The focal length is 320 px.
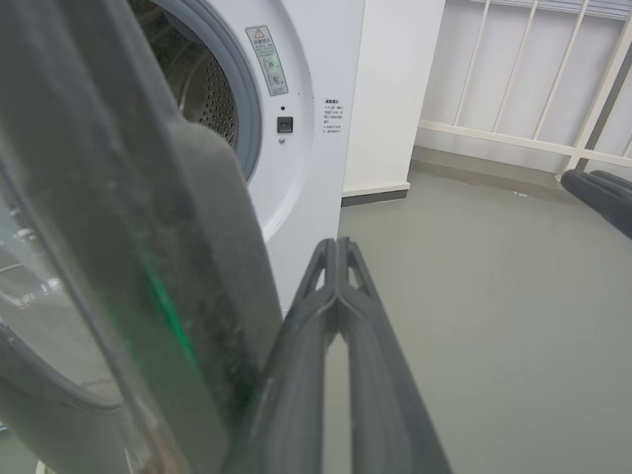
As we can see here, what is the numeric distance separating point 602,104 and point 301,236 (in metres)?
1.612

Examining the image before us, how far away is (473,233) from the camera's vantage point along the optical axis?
1164 millimetres

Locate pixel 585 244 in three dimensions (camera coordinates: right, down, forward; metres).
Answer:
(1.030, 0.031, 1.136)

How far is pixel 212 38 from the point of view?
1.207 ft

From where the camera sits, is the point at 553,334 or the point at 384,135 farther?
the point at 384,135

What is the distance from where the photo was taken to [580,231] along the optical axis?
1.222 metres

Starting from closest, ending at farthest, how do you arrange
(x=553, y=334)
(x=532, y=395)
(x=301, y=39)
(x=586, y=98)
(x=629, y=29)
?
(x=301, y=39)
(x=532, y=395)
(x=553, y=334)
(x=629, y=29)
(x=586, y=98)

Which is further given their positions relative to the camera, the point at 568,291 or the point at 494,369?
the point at 568,291

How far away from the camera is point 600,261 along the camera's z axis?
105.0 cm

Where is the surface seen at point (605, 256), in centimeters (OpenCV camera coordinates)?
(105.8, 7.3, 107.4)

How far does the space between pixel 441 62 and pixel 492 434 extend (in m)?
1.597

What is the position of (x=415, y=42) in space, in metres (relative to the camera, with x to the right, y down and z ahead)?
(0.333, -0.659, 1.041)

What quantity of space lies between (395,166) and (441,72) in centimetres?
69.5

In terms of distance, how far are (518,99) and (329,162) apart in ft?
4.926

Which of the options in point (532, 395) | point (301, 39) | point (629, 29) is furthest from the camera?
point (629, 29)

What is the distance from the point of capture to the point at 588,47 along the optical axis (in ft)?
4.068

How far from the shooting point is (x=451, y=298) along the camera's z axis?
86.6cm

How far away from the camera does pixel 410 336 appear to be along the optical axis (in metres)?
0.751

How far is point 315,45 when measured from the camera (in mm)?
394

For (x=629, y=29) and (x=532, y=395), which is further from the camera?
(x=629, y=29)

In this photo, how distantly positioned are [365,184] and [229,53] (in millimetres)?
940

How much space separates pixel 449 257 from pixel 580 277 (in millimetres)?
433

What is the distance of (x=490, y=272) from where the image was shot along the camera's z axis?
969mm
